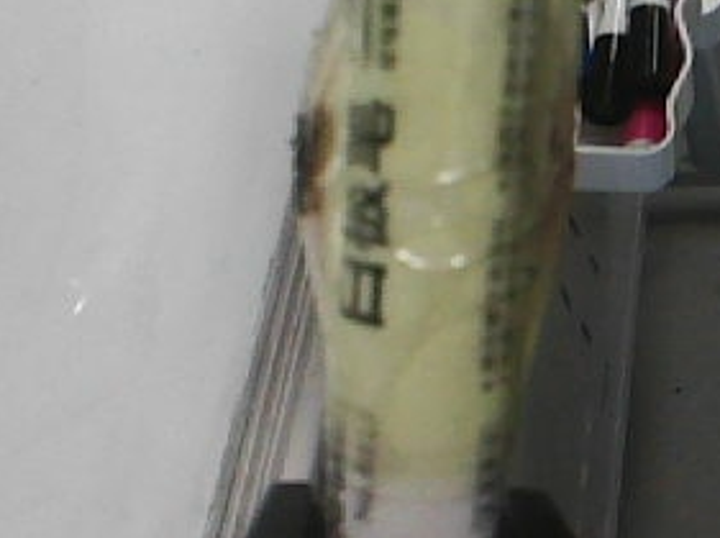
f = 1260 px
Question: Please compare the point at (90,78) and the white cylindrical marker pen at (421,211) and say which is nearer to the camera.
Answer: The white cylindrical marker pen at (421,211).

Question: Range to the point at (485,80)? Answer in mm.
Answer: 86 mm.

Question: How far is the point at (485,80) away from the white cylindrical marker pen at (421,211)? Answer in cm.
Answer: 1.0 cm.

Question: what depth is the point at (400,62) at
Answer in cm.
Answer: 8.6 cm.

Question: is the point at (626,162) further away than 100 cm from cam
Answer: No.

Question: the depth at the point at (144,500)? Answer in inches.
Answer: 9.1 in.

